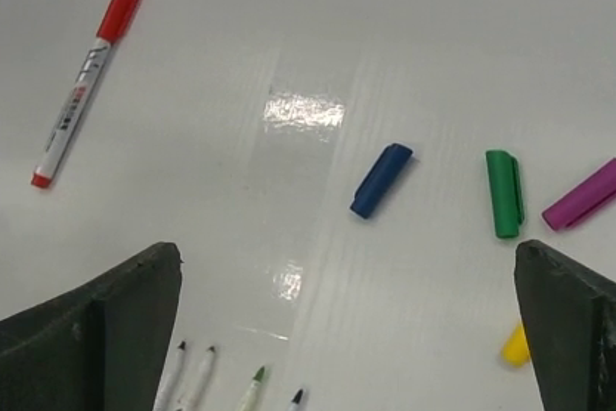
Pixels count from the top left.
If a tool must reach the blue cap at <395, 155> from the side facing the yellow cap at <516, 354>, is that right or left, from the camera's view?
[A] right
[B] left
A
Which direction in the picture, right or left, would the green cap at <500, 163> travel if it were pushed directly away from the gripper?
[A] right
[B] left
A
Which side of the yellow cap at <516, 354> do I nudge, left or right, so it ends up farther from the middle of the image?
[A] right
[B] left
B
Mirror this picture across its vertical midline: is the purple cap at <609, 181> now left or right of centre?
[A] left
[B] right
A
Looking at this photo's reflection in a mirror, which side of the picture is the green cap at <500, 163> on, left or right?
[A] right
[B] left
B
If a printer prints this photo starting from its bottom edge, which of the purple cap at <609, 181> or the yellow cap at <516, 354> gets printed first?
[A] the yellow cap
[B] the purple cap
A
